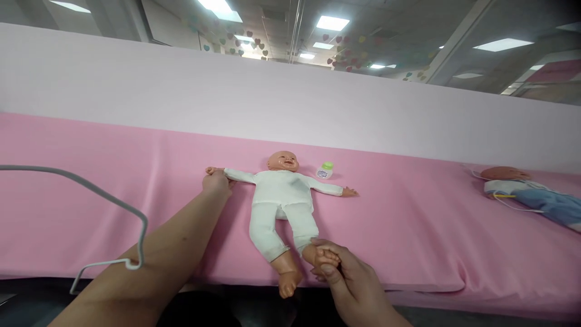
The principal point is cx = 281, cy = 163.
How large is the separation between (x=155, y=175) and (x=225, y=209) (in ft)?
1.024

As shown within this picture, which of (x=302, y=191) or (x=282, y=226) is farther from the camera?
(x=302, y=191)

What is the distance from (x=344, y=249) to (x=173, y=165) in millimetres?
629

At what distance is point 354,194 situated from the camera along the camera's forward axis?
499mm

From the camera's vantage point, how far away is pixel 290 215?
0.339m

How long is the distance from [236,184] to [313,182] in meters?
0.253

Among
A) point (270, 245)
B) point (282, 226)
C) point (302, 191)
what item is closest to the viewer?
point (270, 245)

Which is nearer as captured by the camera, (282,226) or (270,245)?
(270,245)

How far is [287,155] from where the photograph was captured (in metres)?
0.515

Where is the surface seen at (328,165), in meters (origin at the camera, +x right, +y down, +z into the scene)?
(0.176, 0.010, 0.540)

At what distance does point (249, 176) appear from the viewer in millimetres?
479

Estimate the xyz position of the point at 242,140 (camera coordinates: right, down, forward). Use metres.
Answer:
(-0.199, -0.156, 0.751)

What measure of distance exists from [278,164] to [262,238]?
272 millimetres

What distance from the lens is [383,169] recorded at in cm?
77.6

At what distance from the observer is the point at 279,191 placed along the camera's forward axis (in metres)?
0.401

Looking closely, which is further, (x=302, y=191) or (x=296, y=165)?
(x=296, y=165)

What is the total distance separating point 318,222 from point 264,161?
37.5cm

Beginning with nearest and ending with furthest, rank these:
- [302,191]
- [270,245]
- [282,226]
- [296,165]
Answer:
[270,245] → [282,226] → [302,191] → [296,165]

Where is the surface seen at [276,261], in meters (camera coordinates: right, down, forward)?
(-0.008, 0.242, 0.268)

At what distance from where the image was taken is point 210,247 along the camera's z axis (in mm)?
301

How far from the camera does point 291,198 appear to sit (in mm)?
381

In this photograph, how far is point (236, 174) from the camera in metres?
0.465

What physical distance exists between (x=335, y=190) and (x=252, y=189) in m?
0.272
